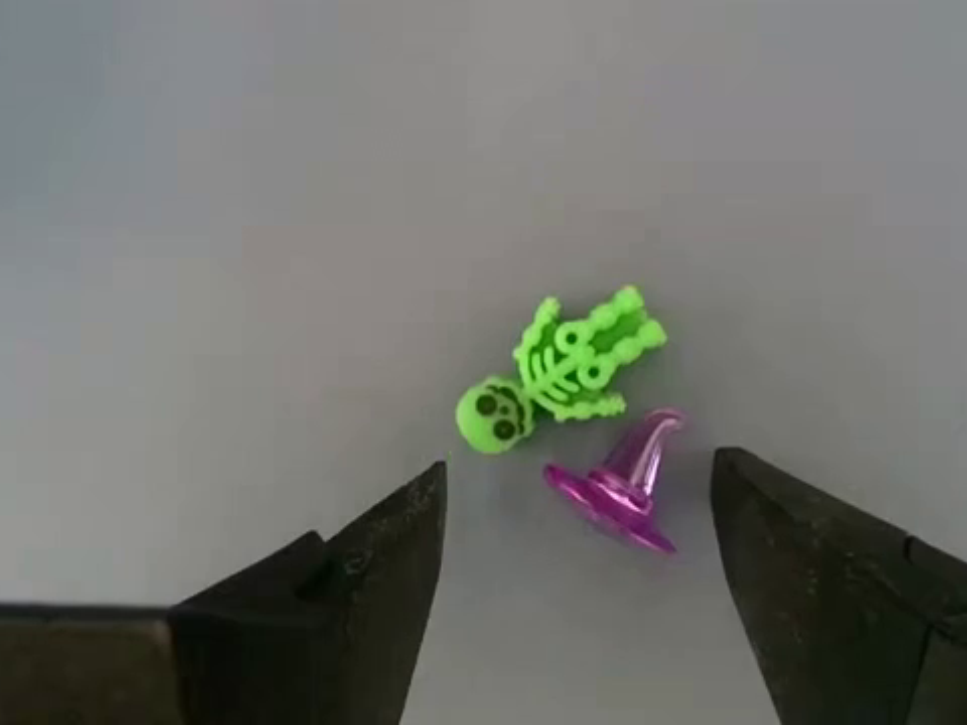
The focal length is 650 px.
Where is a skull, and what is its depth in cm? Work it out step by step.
Position in the image: (492, 411)
Edges: (473, 387), (515, 443)
Size in pixels = sqrt((515 - 473)^2 + (443 - 387)^2) = 70 px
Physical size: about 1.1 cm
Depth = focal length * physical size / size in pixels = 650 * 1.1 / 70 = 10.2 cm
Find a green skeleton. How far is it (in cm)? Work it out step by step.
Position in the image: (573, 353)
Edges: (463, 395), (662, 330)
Size in pixels = sqrt((662 - 463)^2 + (395 - 330)^2) = 209 px
Physical size: about 3.2 cm
Depth = focal length * physical size / size in pixels = 650 * 3.2 / 209 = 10.0 cm
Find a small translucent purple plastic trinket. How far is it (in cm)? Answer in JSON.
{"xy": [609, 494], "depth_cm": 10.2}
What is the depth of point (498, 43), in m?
0.11
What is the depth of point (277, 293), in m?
0.11
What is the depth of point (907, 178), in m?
0.10
